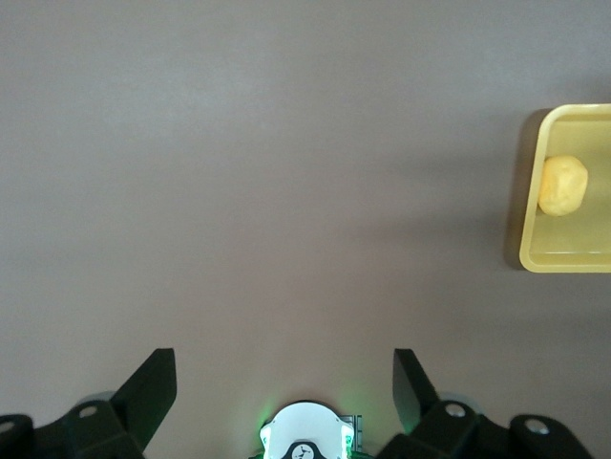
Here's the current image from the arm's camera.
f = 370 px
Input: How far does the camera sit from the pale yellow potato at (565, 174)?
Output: 550 mm
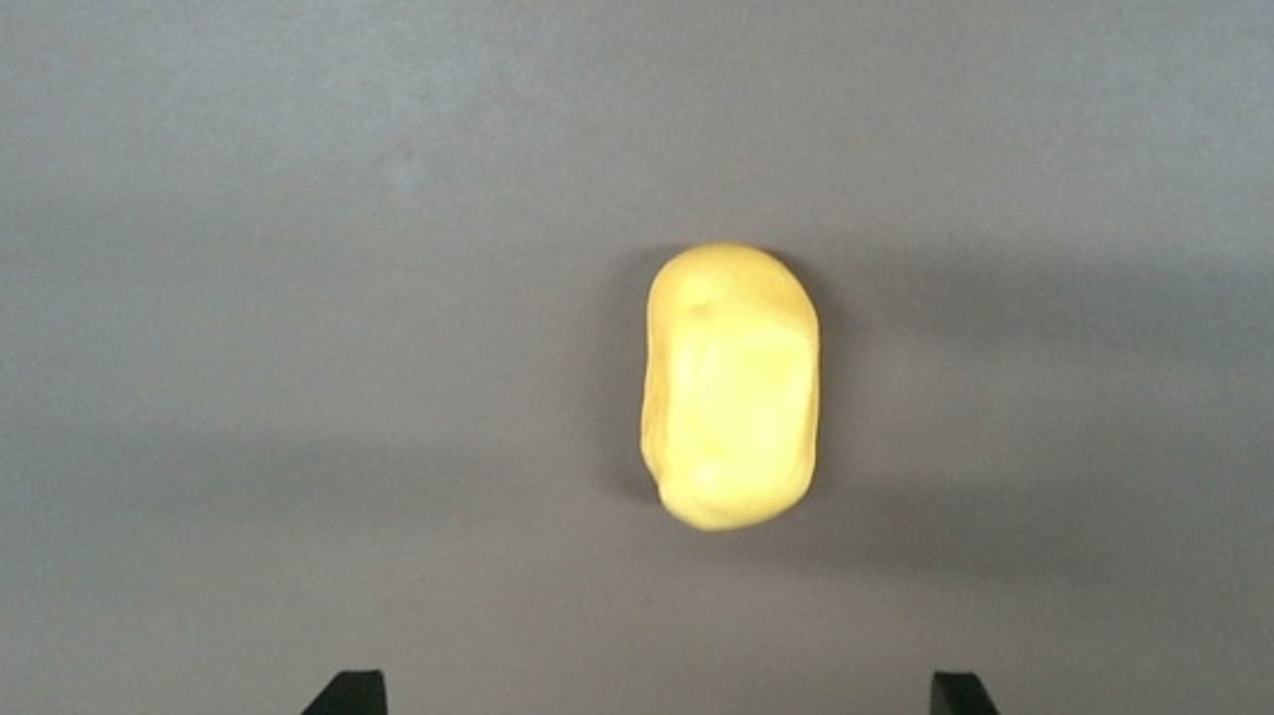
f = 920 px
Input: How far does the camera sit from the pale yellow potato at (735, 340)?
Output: 267 mm
